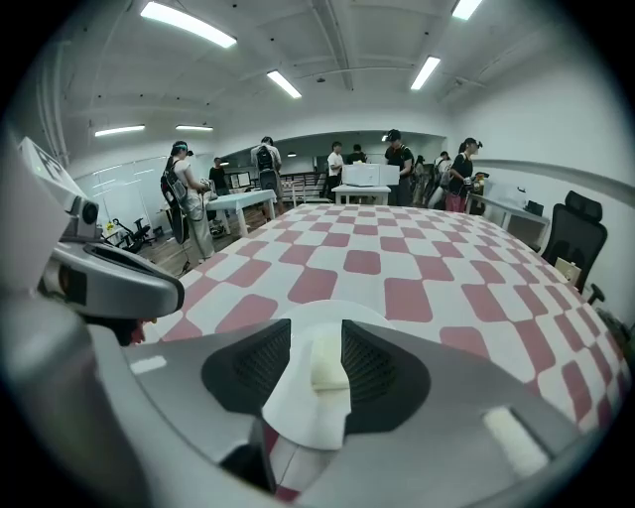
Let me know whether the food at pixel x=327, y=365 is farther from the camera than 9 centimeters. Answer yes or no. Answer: yes
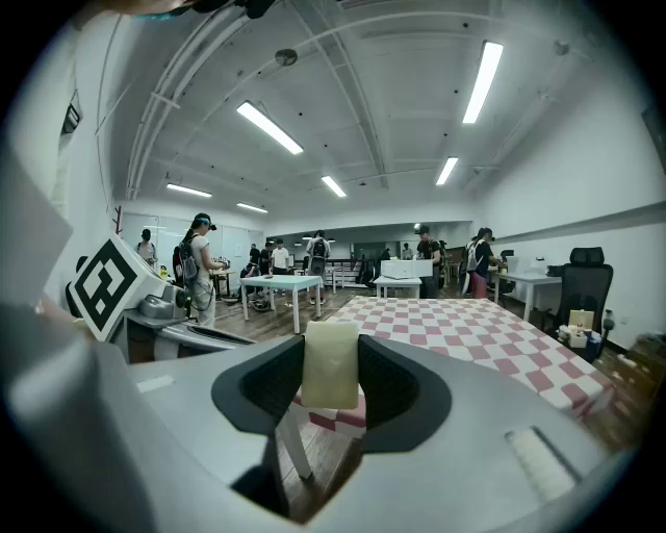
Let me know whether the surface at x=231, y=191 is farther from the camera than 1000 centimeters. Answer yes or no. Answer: no
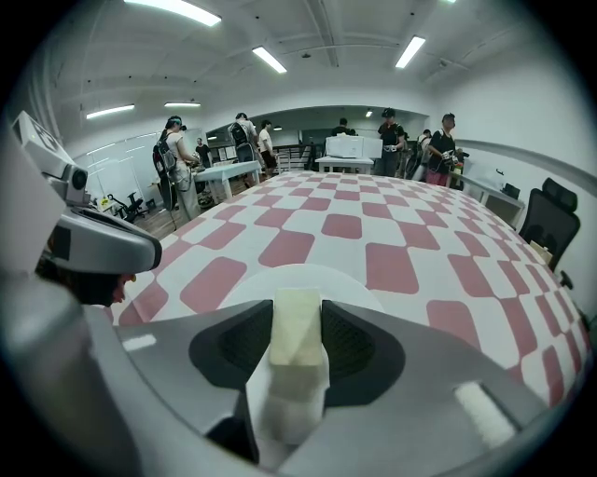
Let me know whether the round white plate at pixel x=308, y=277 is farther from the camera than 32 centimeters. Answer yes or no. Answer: no
